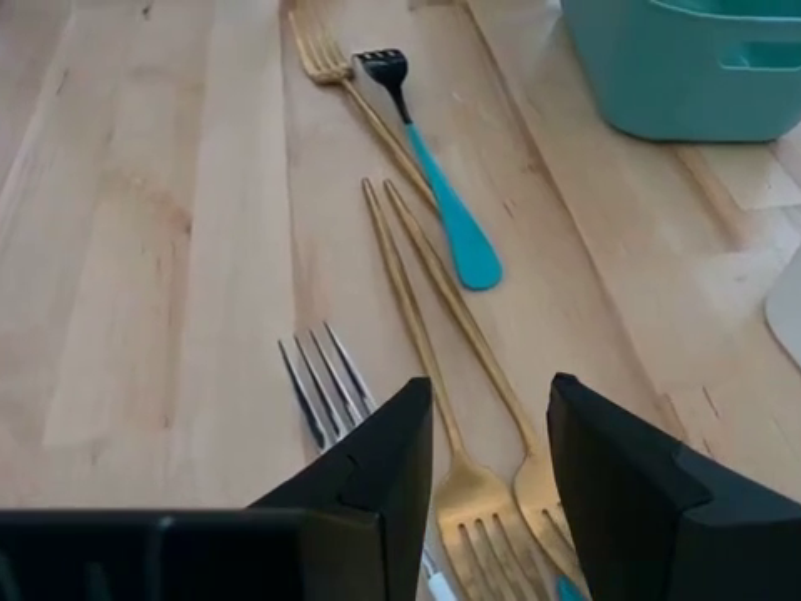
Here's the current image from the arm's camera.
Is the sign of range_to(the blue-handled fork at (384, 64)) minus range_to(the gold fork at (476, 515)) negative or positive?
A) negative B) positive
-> B
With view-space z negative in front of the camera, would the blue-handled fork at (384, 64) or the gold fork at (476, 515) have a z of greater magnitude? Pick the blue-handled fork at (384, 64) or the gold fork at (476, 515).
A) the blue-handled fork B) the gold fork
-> A
